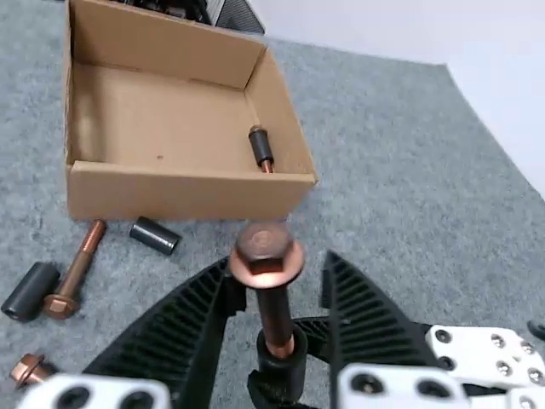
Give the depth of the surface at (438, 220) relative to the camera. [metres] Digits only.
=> 0.451
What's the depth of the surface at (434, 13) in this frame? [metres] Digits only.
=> 0.669
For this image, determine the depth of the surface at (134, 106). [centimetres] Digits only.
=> 40.0
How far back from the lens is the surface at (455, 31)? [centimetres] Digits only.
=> 65.0
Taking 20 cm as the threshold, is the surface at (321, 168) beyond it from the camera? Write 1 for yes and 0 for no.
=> 1
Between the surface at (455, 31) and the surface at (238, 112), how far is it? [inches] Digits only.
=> 17.5
